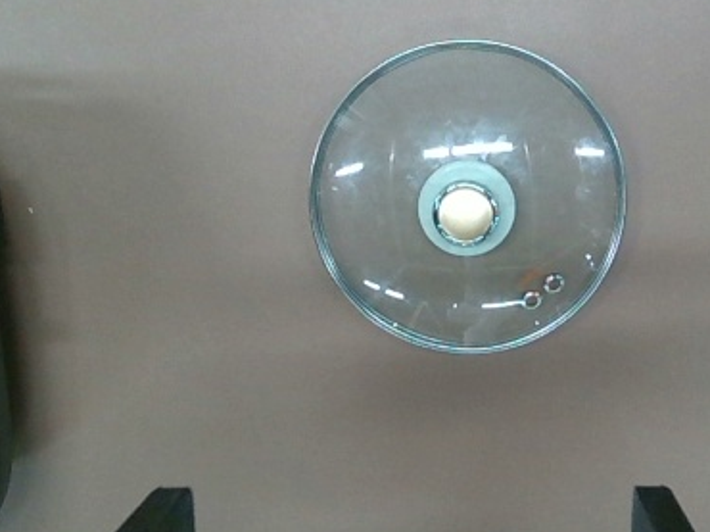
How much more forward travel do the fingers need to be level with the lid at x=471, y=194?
~359 millimeters

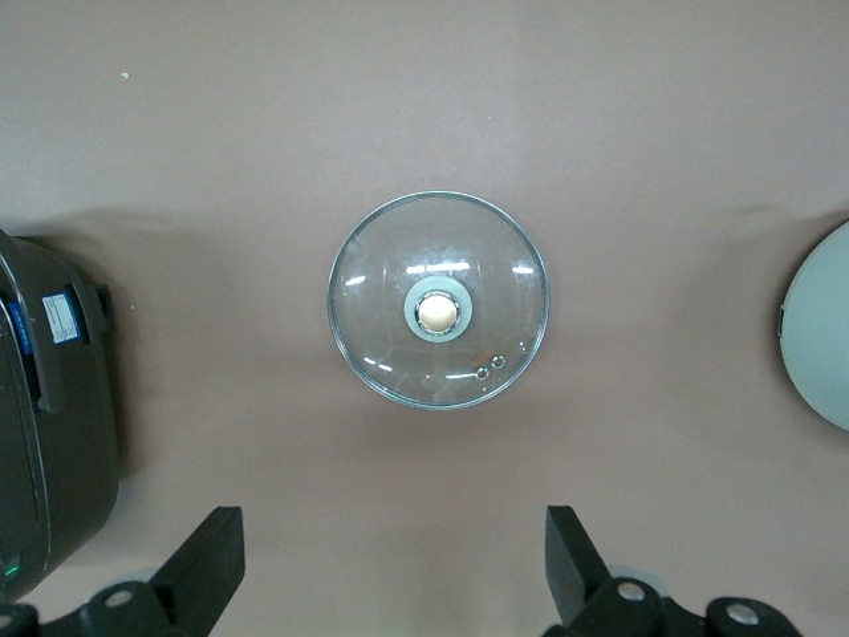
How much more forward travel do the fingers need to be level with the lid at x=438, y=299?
~355 millimeters

